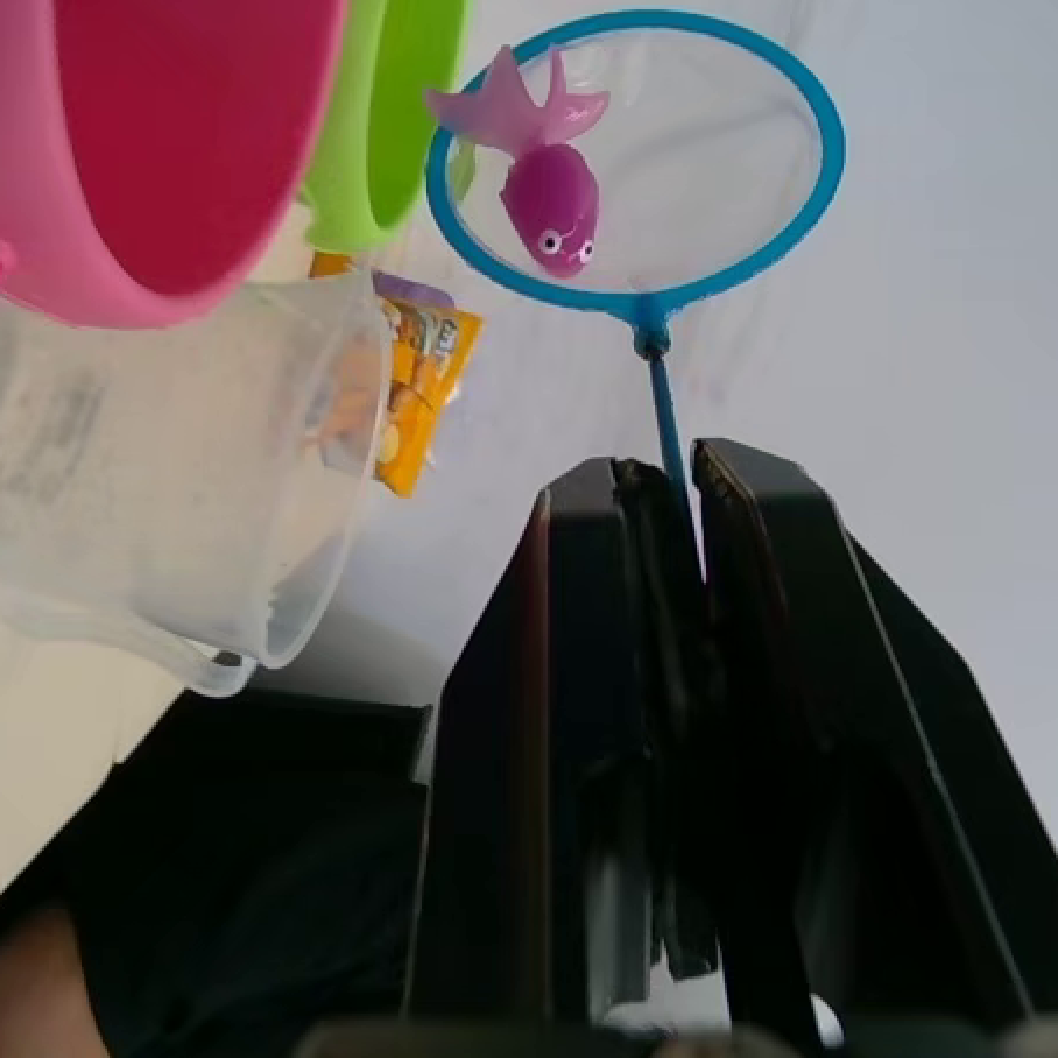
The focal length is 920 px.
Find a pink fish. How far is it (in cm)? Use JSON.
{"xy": [546, 173], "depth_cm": 15.2}
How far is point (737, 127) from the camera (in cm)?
19.7
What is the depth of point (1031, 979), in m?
0.057
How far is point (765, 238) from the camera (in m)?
0.177
